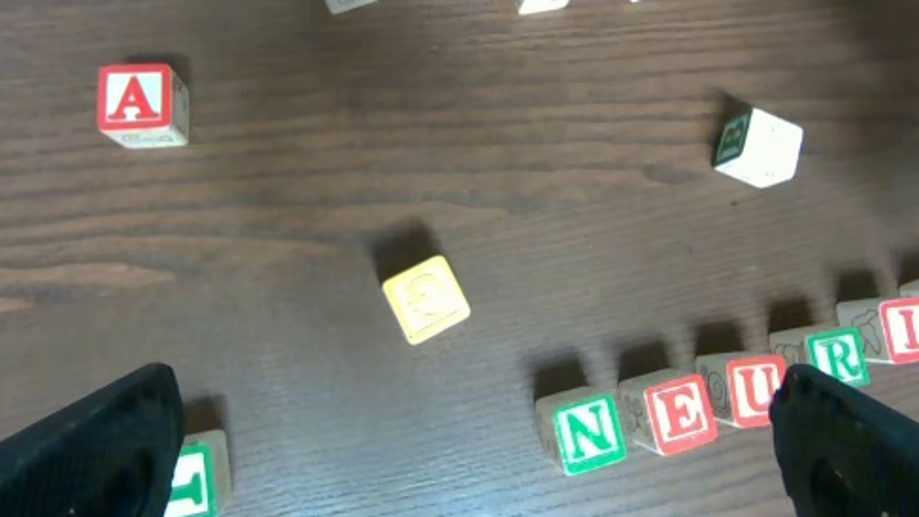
fingertips—the yellow-faced cube located at (427, 302) distance? Answer in a sentence.
Answer:
The gap between the jaw tips and the yellow-faced cube located at (427, 302) is about 6.9 in.
By how much, and which way, is the pale cube located at (763, 138) off to the side of the gripper? Answer in a sentence.
Answer:
Relative to the jaws, the side-to-side position of the pale cube located at (763, 138) is 5.9 in to the right.
Estimate how much forward motion is left before the fingertips come level with the pale cube located at (763, 138). Answer in a sentence.
Answer:
Along the gripper's pointing direction, the pale cube located at (763, 138) lies ahead of the fingertips by 8.7 in.
